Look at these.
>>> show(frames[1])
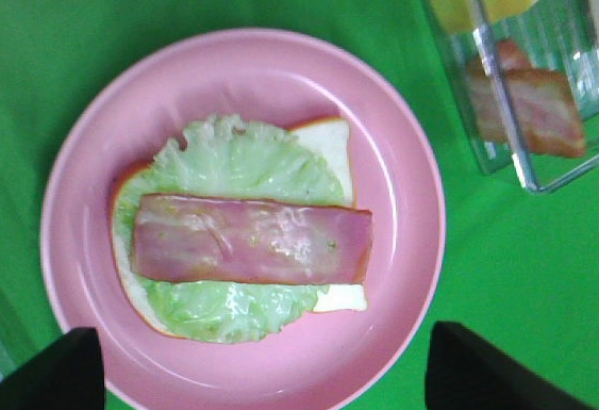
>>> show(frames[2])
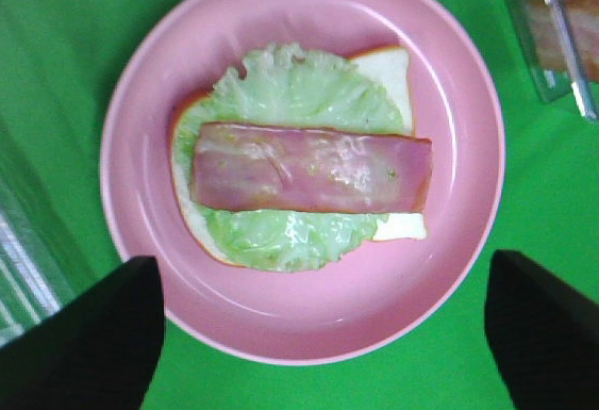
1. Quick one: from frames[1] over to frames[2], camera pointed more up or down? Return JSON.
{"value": "down"}
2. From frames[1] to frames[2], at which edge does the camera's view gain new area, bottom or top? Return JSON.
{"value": "bottom"}
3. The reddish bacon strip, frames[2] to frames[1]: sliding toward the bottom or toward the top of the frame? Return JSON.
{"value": "toward the bottom"}
